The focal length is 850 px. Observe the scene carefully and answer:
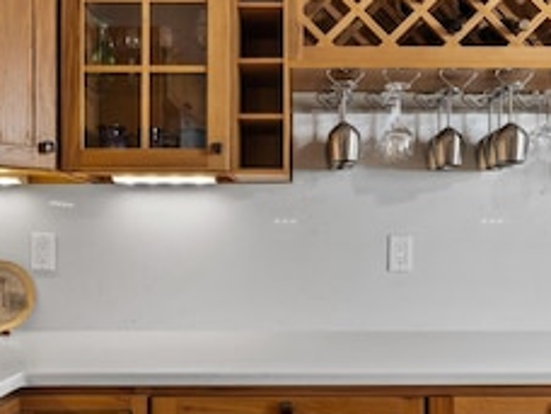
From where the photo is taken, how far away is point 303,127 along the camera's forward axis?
2.54 meters

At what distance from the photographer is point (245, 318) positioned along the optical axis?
254cm

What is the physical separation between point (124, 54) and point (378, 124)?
0.78 metres

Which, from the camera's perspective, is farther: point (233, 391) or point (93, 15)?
point (93, 15)

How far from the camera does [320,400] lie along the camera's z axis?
6.01ft

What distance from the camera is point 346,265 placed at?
254 centimetres

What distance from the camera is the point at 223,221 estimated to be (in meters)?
2.56

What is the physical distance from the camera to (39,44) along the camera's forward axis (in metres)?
2.20

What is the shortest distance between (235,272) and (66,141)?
635mm

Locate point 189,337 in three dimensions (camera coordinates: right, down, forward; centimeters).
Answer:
(-25, 38, 246)

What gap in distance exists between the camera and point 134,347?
2272mm

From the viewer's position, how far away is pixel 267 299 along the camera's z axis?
2542 millimetres

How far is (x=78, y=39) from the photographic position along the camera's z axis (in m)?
2.25

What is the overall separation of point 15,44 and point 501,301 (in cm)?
153

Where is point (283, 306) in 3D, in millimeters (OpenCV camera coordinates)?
(27, 300, 2539)

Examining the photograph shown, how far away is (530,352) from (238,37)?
3.58 ft

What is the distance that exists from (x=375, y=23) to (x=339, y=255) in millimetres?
698

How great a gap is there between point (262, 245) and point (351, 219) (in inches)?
11.0

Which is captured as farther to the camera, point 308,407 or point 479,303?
point 479,303

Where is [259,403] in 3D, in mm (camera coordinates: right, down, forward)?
(-33, 430, 1838)

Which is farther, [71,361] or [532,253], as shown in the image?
[532,253]
